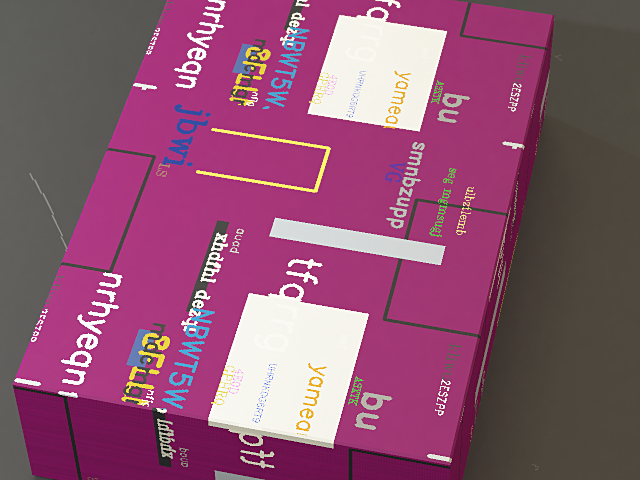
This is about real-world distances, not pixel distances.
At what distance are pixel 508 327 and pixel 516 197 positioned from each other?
53 mm

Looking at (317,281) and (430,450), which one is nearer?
(430,450)

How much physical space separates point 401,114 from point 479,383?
11.2 cm

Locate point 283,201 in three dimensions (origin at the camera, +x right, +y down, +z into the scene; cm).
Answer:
(-1.4, -1.5, 79.5)

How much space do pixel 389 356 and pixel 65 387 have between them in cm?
11.5

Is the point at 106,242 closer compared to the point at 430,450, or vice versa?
the point at 430,450

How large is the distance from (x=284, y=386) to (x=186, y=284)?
5.9cm

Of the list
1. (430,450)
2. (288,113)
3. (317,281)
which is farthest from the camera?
(288,113)

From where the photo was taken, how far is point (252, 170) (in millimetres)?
805

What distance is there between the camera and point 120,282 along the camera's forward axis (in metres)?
0.771

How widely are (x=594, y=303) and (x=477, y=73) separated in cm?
10.2

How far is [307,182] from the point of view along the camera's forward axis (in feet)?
2.627

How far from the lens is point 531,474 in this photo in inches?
30.87

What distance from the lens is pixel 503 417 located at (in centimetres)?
80.1

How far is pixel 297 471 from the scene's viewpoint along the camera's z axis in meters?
0.743

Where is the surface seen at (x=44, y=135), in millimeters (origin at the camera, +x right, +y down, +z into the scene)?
(-118, -45, 899)

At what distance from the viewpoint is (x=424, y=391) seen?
737 mm

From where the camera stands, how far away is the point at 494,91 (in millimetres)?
830

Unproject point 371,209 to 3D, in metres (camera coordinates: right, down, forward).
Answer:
(0.019, -0.011, 0.791)

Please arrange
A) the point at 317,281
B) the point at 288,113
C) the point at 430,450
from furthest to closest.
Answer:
the point at 288,113 → the point at 317,281 → the point at 430,450

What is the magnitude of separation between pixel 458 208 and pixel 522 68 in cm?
7.9

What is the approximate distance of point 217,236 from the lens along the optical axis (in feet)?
2.573
